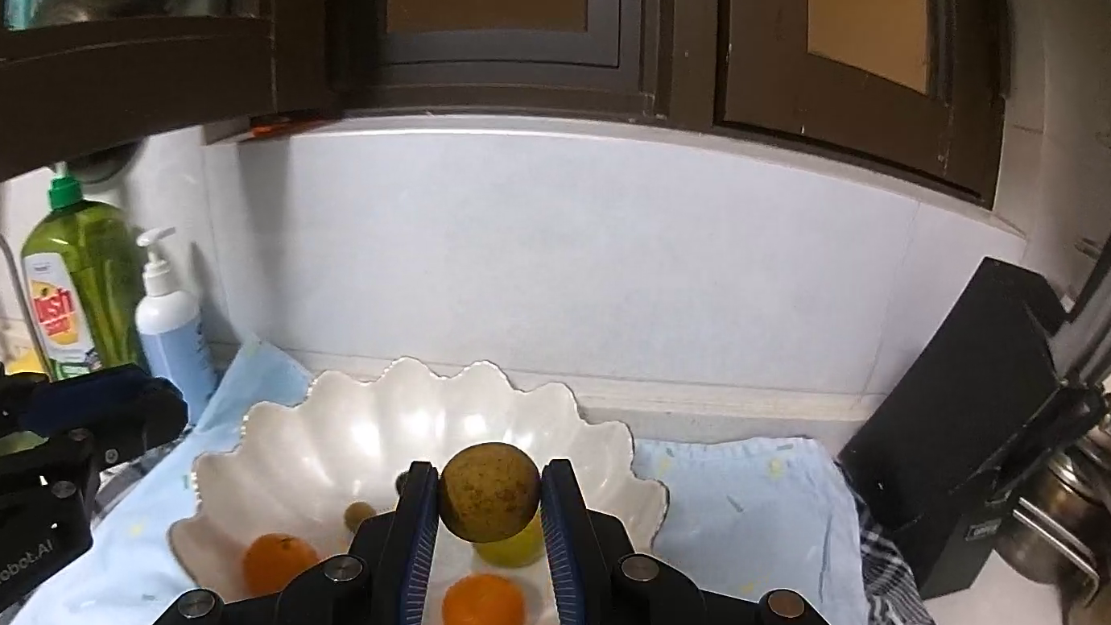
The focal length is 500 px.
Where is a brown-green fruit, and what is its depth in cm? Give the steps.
Position in the image: (489, 492)
Endpoints: (489, 442), (489, 542)
Size in pixels = 542 - 442 = 100 px
Real size ≈ 2.5 cm
Depth = focal length * real size / size in pixels = 500 * 2.5 / 100 = 12.5 cm
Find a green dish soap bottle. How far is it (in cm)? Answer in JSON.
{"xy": [77, 260], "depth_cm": 29.4}
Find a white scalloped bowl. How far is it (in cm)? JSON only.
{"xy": [328, 453], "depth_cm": 35.6}
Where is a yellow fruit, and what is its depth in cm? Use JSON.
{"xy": [520, 551], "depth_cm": 27.7}
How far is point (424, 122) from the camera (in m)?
0.337
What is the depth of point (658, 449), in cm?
38.7
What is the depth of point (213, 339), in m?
0.436
